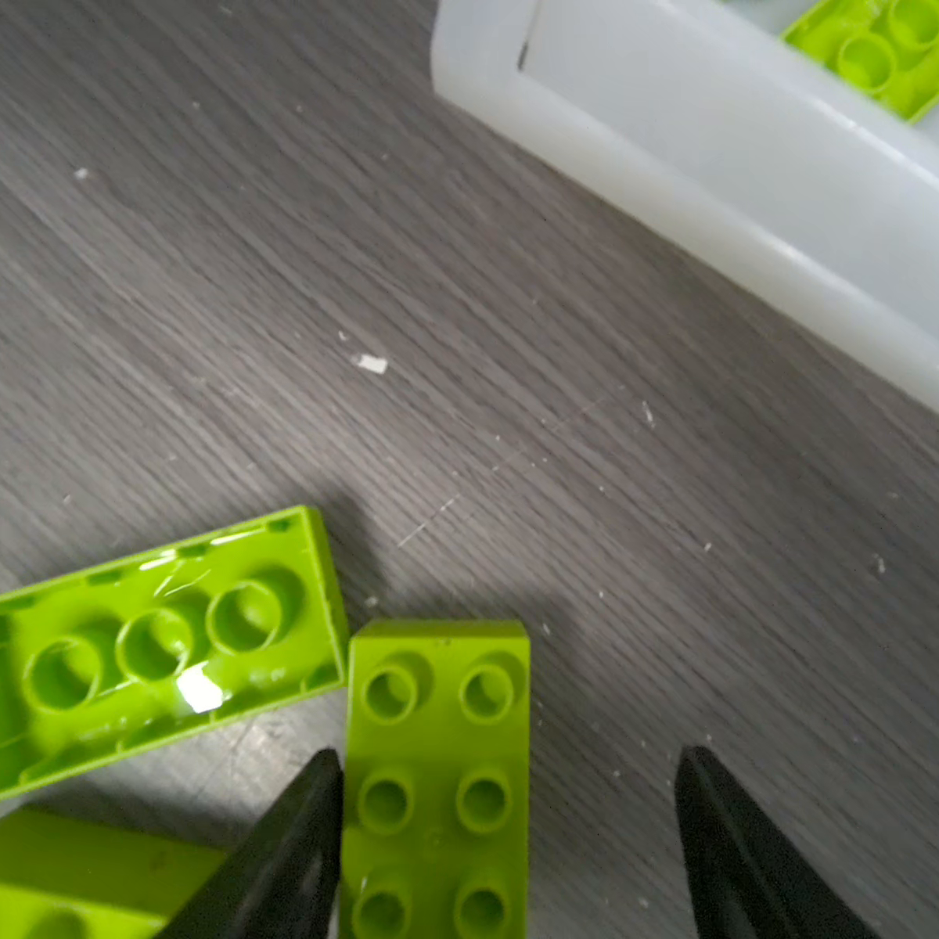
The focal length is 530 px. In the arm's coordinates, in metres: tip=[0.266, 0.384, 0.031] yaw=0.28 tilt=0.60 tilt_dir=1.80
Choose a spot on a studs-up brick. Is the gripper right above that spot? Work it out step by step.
Studs-up brick: pixel (440, 812)
Spot straight below the gripper: (511, 773)
Gap right in the picture ≈ -0.013 m
Gap up in the picture ≈ -0.004 m
Picture right, in the arm's axes = (cos(yaw), sin(yaw)) = (cos(0.28), sin(0.28)) = (0.961, 0.276)
Picture up, in the arm's axes = (-sin(yaw), cos(yaw)) = (-0.276, 0.961)
Move = gap right · picture right + gap up · picture up = -0.013 · (0.961, 0.276) + (-0.004) · (-0.276, 0.961) = (-0.011, -0.007) m
Target = tip + move = (0.266, 0.384) + (-0.011, -0.007) = (0.255, 0.377) m
Distance to move = √((-0.011)² + (-0.007)²) = 0.013 m
Lined up (within 0.02 m)? 0.013 < 0.02, so yes
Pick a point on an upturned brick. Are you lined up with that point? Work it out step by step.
Upturned brick: pixel (146, 650)
Spot straight below the gripper: (511, 773)
Gap right in the picture ≈ -0.067 m
Gap up in the picture ≈ 0.020 m
Picture right, in the arm's axes = (cos(yaw), sin(yaw)) = (cos(0.28), sin(0.28)) = (0.961, 0.276)
Picture up, in the arm's axes = (-sin(yaw), cos(yaw)) = (-0.276, 0.961)
Move = gap right · picture right + gap up · picture up = -0.067 · (0.961, 0.276) + 0.020 · (-0.276, 0.961) = (-0.070, 0.001) m
Target = tip + move = (0.266, 0.384) + (-0.070, 0.001) = (0.196, 0.385) m
Distance to move = √((-0.070)² + 0.001²) = 0.070 m
Lined up (within 0.02 m)? 0.070 ≥ 0.02, so no
